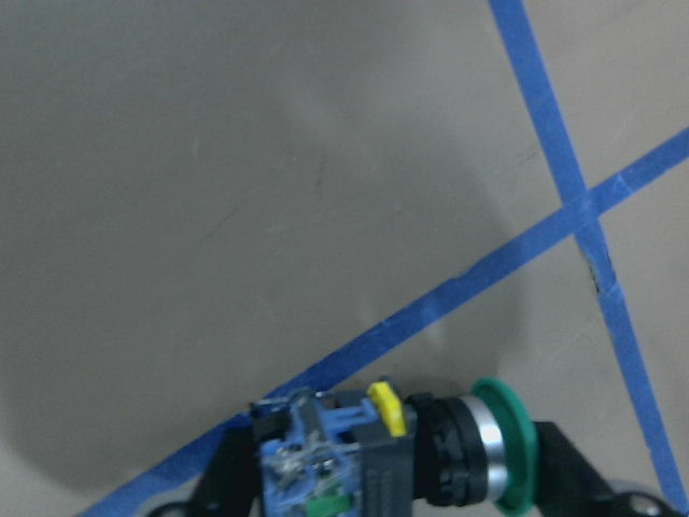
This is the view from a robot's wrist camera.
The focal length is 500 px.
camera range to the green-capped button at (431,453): 125 millimeters
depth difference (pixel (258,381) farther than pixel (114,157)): 23 millimeters
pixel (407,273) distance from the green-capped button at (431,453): 51 millimeters
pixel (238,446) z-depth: 119 millimeters
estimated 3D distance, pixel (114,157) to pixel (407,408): 98 millimeters
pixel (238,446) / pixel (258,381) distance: 25 millimeters
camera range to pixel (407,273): 149 millimeters
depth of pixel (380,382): 135 millimeters
